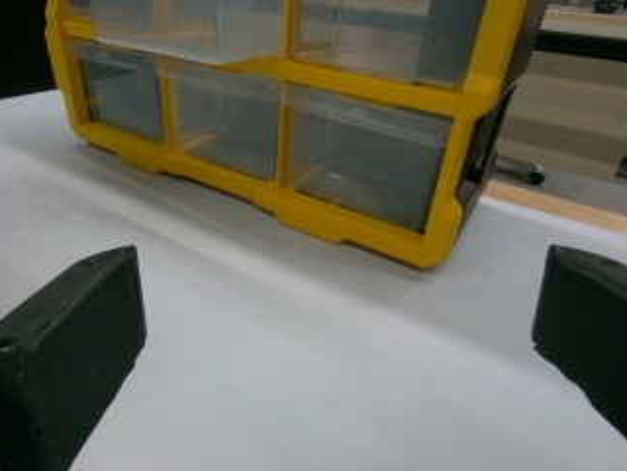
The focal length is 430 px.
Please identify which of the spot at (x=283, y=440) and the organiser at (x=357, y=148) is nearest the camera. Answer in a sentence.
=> In the comparison between the spot at (x=283, y=440) and the organiser at (x=357, y=148), the closer to the camera is the spot at (x=283, y=440).
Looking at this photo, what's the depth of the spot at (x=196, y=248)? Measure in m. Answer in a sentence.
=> The z-distance from the camera to the spot at (x=196, y=248) is 0.298 m.
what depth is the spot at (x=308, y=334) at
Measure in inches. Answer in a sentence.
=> Seen from the camera, the spot at (x=308, y=334) lies at a depth of 9.3 in.
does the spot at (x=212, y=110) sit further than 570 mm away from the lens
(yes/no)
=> No.
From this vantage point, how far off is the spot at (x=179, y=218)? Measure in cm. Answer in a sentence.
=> The range from the camera to the spot at (x=179, y=218) is 32.8 cm.
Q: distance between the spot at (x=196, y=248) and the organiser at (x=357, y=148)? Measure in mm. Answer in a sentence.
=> The Euclidean distance from the spot at (x=196, y=248) to the organiser at (x=357, y=148) measures 131 mm.
